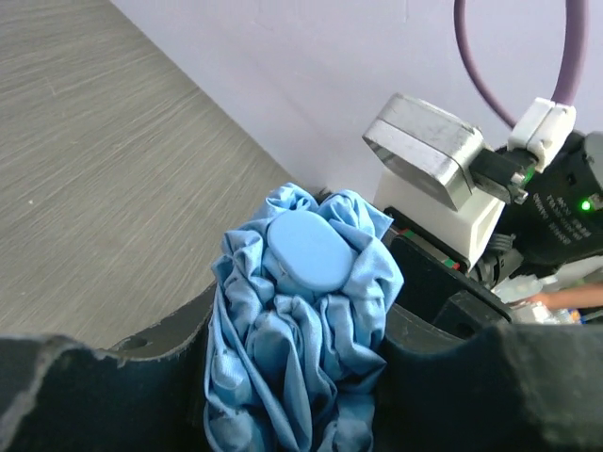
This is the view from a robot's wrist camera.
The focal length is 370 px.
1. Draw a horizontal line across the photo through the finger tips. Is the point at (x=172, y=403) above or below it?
below
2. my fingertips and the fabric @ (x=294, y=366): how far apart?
approximately 0.074 metres
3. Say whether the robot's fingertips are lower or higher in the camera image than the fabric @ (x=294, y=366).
higher
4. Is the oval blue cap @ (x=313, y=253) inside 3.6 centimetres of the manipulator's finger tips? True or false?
false
